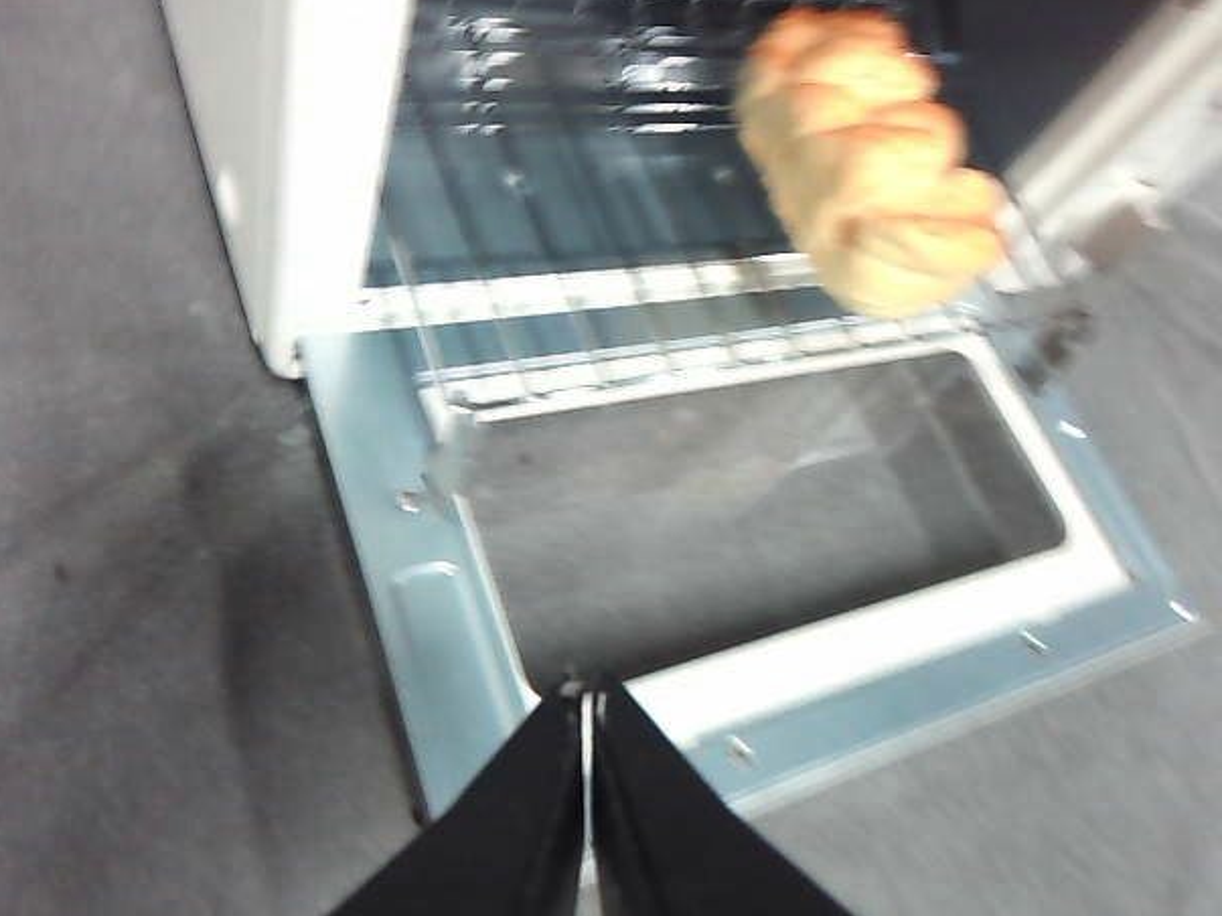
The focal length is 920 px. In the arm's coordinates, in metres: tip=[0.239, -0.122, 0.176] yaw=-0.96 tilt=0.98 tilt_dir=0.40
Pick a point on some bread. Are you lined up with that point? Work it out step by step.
Bread: pixel (854, 153)
Where the gripper would land if lowered straight down: (425, 870)
Gap right in the image ≈ 0.094 m
Gap up in the image ≈ 0.187 m
Image right, in the arm's axes = (cos(yaw), sin(yaw)) = (cos(-0.96), sin(-0.96)) = (0.574, -0.819)
Image up, in the arm's axes = (-sin(yaw), cos(yaw)) = (0.819, 0.574)
Move = gap right · image right + gap up · image up = 0.094 · (0.574, -0.819) + 0.187 · (0.819, 0.574) = (0.207, 0.030) m
Goal = tip + move = (0.239, -0.122) + (0.207, 0.030) = (0.446, -0.092) m
Length of the move = √(0.207² + 0.030²) = 0.209 m
Lined up (within 0.02 m)? 0.209 ≥ 0.02, so no
